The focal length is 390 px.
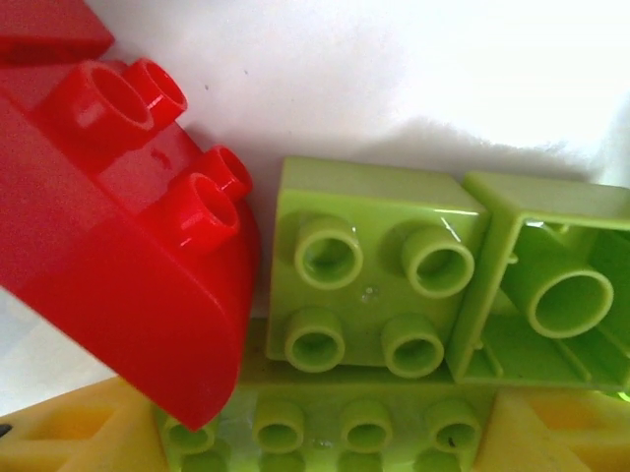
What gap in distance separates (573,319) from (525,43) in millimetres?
46

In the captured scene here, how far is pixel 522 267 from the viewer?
6.3cm

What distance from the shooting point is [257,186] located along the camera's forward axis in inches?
2.83

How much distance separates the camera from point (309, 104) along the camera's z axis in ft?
0.216

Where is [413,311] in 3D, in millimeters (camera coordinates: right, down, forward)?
(16, 12, 64)

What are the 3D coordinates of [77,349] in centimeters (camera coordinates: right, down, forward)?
(-5.4, 2.6, 8.7)

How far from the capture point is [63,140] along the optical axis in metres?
0.040

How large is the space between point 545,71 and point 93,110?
0.069m

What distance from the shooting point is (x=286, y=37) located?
0.061 metres

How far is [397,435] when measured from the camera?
0.246 ft

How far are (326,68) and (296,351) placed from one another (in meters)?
0.046

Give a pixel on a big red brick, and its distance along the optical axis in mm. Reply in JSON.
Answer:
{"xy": [109, 247], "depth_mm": 43}

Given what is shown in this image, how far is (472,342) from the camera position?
0.201 ft

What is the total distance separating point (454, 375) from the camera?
0.065m

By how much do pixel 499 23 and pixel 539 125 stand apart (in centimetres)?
1.9

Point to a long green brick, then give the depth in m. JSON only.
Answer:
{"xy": [364, 431], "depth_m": 0.073}

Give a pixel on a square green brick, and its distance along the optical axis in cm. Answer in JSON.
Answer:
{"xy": [369, 285], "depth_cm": 6.1}
